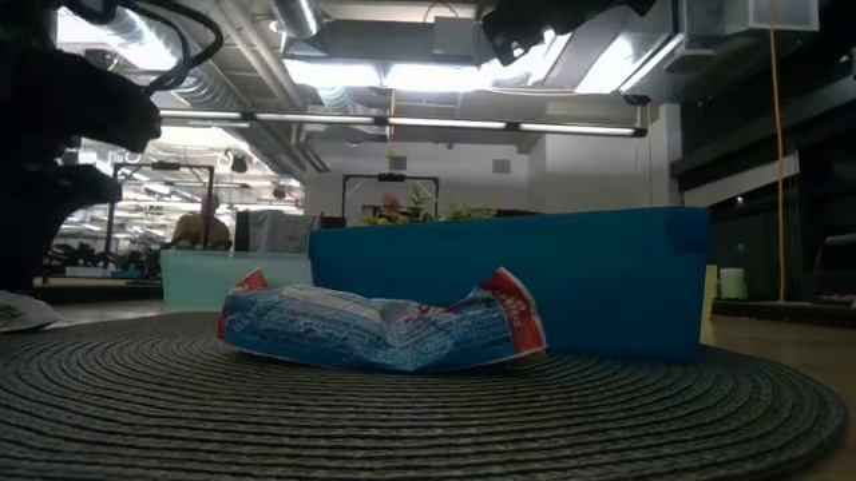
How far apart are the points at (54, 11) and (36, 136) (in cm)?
8.5
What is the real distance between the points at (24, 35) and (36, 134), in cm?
5.8
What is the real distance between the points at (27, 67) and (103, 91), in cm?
4.1
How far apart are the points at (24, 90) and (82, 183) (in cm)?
10.7
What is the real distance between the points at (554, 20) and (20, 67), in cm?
41.9
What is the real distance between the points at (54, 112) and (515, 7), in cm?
33.4
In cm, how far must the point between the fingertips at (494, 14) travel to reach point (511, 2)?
1.7
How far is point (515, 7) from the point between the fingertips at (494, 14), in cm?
1.9
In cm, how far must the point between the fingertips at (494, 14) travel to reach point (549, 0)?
4.7
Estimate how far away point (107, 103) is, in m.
0.247
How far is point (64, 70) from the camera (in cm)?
24.6
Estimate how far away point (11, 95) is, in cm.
23.4
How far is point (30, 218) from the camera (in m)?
0.274
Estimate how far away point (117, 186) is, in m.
0.333
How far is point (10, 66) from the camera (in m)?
0.237
